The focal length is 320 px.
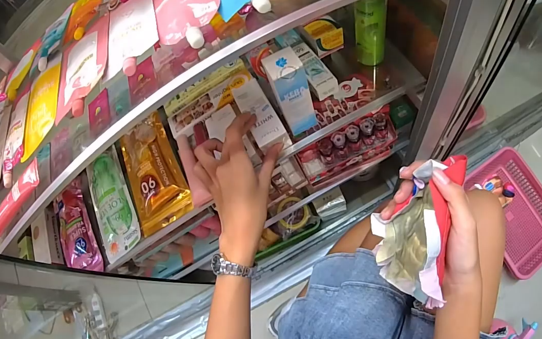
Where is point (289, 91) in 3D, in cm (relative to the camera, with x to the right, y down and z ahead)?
(1.8, -8.3, 33.1)

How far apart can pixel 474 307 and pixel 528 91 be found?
0.807 metres

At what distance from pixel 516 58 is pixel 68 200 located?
1.097 m

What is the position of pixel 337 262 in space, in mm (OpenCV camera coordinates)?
(103, 149, 479)

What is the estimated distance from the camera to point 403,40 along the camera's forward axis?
0.441 m

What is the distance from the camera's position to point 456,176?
0.235 metres

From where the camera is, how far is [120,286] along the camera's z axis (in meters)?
0.913

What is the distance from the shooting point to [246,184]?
33.3 cm

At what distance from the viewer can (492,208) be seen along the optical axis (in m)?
0.313

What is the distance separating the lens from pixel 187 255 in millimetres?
601

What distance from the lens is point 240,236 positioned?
338 millimetres

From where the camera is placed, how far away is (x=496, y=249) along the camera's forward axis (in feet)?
0.992

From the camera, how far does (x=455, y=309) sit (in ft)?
0.814

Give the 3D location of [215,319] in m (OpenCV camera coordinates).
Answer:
(-0.071, 0.173, 0.339)
